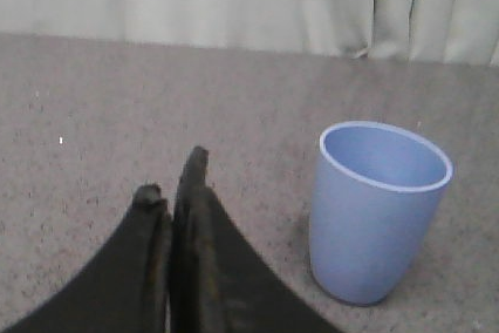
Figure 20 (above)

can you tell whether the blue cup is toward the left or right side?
right
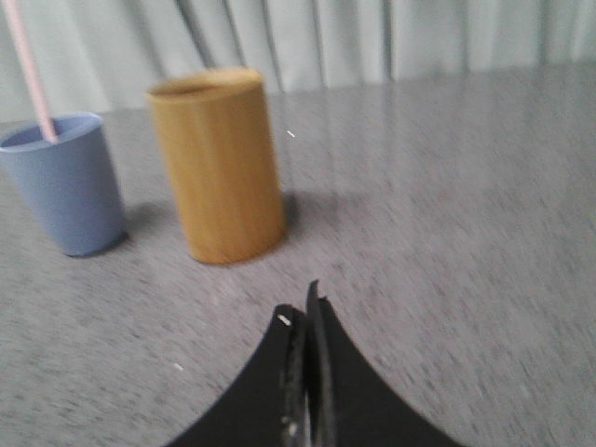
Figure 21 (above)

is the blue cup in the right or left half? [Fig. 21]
left
